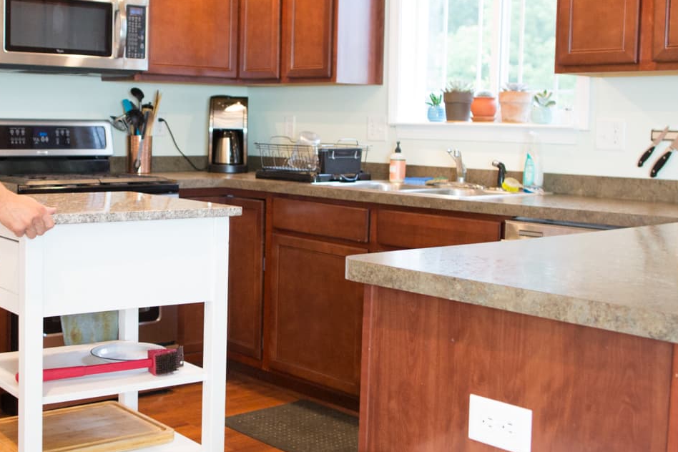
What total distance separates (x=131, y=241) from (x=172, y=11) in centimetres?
228

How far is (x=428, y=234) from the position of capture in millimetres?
3381

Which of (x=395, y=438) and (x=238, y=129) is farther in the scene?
(x=238, y=129)

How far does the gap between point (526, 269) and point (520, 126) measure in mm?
2373

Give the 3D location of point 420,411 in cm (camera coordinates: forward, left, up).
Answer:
(160, -13, -31)

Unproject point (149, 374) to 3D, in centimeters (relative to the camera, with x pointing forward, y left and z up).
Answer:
(239, 49, -38)

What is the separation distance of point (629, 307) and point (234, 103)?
3649 millimetres

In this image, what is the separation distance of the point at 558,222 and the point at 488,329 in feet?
5.56

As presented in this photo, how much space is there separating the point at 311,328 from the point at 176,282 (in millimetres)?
1548

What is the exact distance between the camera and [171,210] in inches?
88.2

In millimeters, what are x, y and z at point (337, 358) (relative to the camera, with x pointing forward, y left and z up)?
(3717, 12, -515)

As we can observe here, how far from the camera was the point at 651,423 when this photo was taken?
1312 mm

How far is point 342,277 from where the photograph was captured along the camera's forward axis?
365 centimetres

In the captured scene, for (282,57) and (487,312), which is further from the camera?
(282,57)

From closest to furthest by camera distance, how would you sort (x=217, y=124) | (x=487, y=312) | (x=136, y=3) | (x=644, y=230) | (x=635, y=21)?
(x=487, y=312)
(x=644, y=230)
(x=635, y=21)
(x=136, y=3)
(x=217, y=124)

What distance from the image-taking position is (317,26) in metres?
4.22

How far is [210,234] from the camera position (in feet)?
7.79

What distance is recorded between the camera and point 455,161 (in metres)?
4.09

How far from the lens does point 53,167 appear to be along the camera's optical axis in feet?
13.4

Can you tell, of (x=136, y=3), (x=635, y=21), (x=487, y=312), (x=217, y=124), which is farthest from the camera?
(x=217, y=124)

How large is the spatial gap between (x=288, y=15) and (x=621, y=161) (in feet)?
5.33

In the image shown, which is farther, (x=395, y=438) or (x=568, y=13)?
(x=568, y=13)

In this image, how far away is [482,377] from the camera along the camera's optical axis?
4.95 ft
